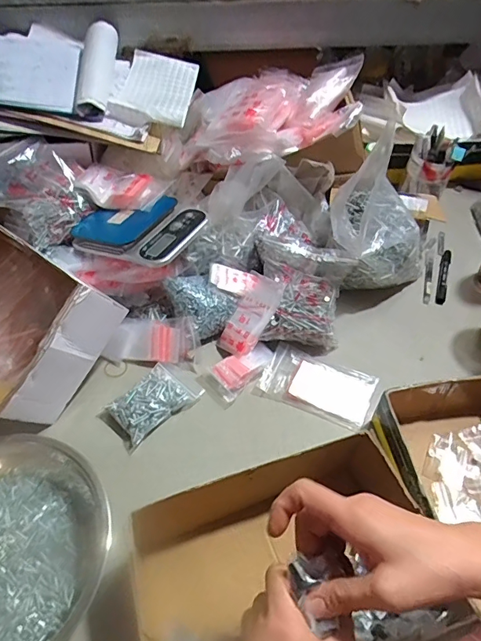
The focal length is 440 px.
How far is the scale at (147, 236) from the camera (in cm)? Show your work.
Opposite edges: (74, 247), (208, 218)
Real span parallel to the image plane ≈ 22.2 cm
Span in the image = √((208 - 74)² + (247 - 218)²) = 137 px
Distance = focal length × real span / span in the image = 440 × 22.2 / 137 = 71.3 cm
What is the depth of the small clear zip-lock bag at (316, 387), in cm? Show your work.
Opposite edges: (264, 368), (375, 410)
Real span parallel to the image plane ≈ 17.1 cm
Span in the image = √((375 - 264)² + (410 - 368)²) = 119 px
Distance = focal length × real span / span in the image = 440 × 17.1 / 119 = 63.2 cm
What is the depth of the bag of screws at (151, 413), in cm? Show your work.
Opposite edges: (116, 433), (190, 371)
Real span parallel to the image plane ≈ 13.6 cm
Span in the image = √((190 - 116)² + (433 - 371)²) = 97 px
Distance = focal length × real span / span in the image = 440 × 13.6 / 97 = 61.7 cm
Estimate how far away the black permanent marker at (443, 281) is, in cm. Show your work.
Opposite edges: (447, 250), (439, 305)
Real span parallel to the image plane ≈ 10.0 cm
Span in the image = √((447 - 439)² + (305 - 250)²) = 56 px
Distance = focal length × real span / span in the image = 440 × 10.0 / 56 = 78.6 cm
